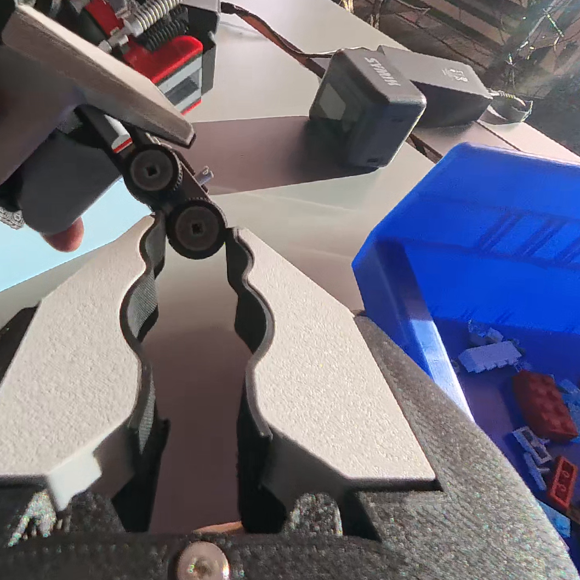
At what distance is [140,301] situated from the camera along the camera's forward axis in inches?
3.84

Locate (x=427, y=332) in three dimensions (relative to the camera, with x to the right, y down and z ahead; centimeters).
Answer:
(5.2, 1.6, 19.9)

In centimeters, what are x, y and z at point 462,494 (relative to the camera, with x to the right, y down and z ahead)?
(2.3, 2.9, 7.1)

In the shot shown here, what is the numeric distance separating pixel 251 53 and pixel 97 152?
1.011 ft

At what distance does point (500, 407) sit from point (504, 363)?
24 millimetres

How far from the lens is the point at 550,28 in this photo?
253.5 centimetres

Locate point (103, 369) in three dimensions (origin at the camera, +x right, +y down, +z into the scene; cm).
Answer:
(-3.5, 1.4, 7.6)

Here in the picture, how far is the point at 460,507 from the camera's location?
0.069 metres

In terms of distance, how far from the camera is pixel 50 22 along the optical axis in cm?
11.9

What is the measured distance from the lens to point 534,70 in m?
2.719

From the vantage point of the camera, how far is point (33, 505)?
0.056 meters

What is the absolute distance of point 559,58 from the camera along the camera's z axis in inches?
106.53

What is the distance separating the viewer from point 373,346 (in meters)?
0.094

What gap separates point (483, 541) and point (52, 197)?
7.01 inches

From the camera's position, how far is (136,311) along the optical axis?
3.77 inches
